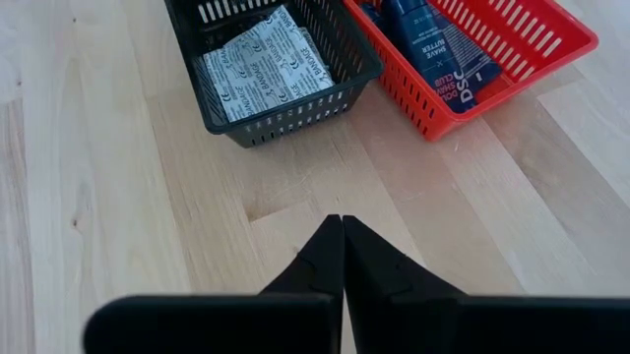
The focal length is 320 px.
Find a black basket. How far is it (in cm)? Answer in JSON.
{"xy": [211, 21], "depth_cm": 27.2}
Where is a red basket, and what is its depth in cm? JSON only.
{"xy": [530, 34], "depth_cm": 22.2}
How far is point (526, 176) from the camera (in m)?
0.219
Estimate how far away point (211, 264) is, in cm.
20.3
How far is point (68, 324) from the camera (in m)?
0.191
